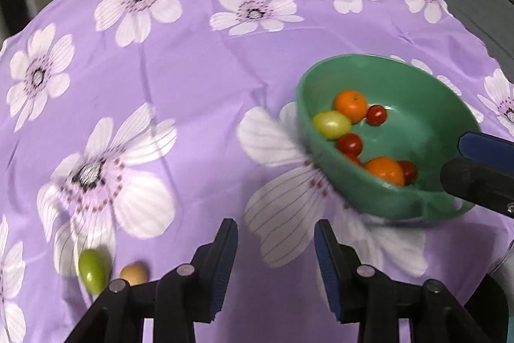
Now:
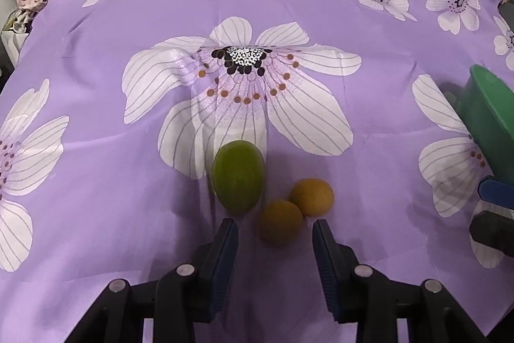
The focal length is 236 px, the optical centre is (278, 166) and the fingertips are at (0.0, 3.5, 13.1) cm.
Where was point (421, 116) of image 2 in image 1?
[247, 161]
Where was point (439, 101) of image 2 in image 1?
[267, 135]
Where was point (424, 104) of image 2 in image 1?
[251, 145]
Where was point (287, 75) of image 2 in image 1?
[119, 177]
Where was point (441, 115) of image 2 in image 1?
[270, 151]
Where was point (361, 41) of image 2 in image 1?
[210, 89]
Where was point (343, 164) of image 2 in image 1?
[165, 242]
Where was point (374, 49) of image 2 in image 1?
[218, 95]
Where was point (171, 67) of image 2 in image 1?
[52, 201]
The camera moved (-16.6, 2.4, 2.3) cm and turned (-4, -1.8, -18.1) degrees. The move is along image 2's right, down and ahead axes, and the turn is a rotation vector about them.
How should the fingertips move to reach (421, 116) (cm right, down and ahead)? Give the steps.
In image 1: (247, 161)
Lens distortion: too large to triangulate
Estimated depth ≈ 21.0 cm
Right of the camera ≈ 14.9 cm
Down from the camera ≈ -5.2 cm
Offset = (right, down, depth) − fingertips = (14.9, -5.2, 21.0) − (0.0, 3.5, 13.1) = (14.9, -8.7, 7.9) cm
Would closing now pinch that exact spot? no
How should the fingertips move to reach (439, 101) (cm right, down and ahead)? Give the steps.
In image 1: (267, 135)
Lens distortion: too large to triangulate
Estimated depth ≈ 20.7 cm
Right of the camera ≈ 17.5 cm
Down from the camera ≈ -7.1 cm
Offset = (right, down, depth) − fingertips = (17.5, -7.1, 20.7) − (0.0, 3.5, 13.1) = (17.5, -10.6, 7.6) cm
Would closing now pinch that exact spot? no
